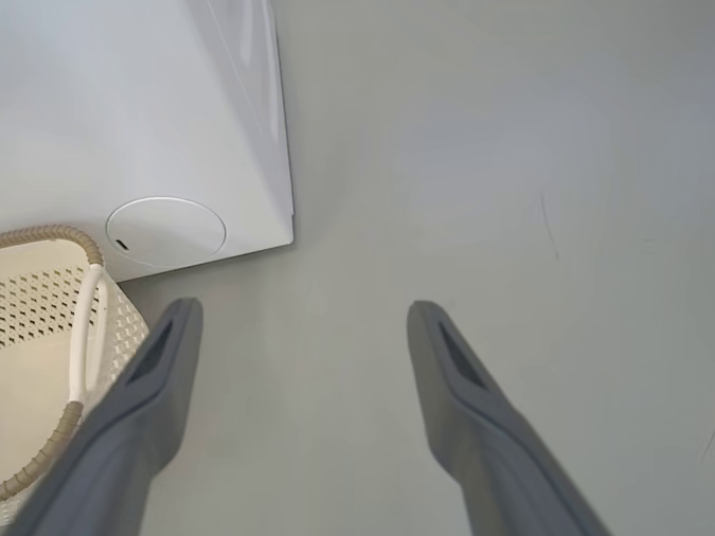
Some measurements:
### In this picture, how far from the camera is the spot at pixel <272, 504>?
0.386 m

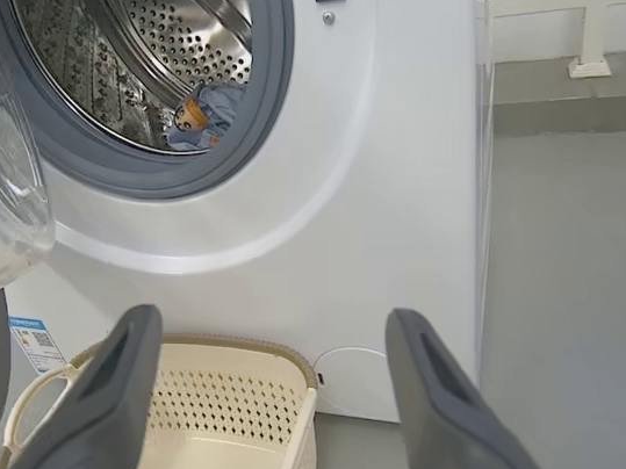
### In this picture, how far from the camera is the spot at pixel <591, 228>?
0.857 m

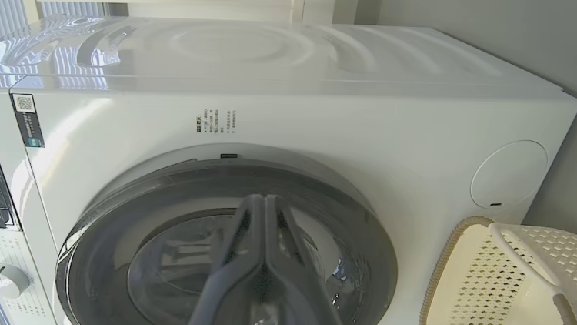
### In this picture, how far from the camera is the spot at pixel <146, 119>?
0.396 m

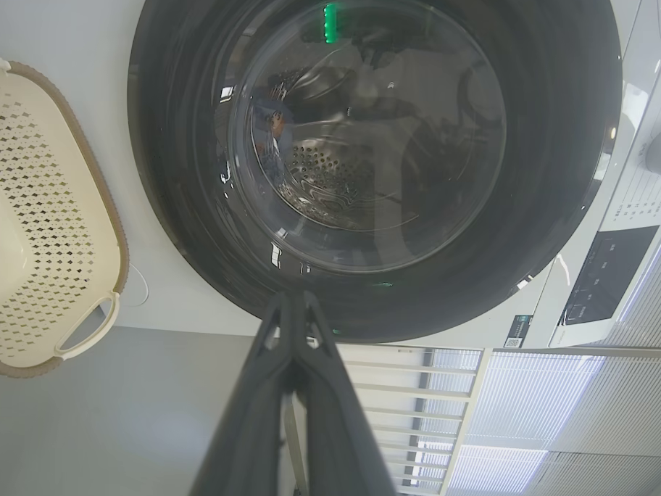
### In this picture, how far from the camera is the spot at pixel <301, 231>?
0.441 m

